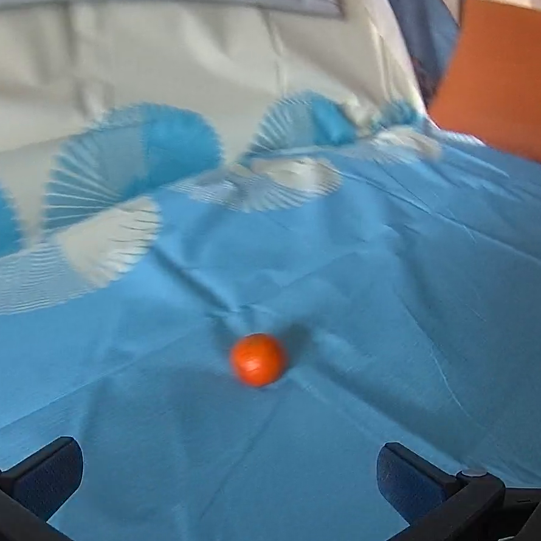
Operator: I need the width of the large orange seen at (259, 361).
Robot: Probably around 3.5 cm.
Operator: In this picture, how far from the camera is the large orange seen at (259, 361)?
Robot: Close to 29.6 cm.
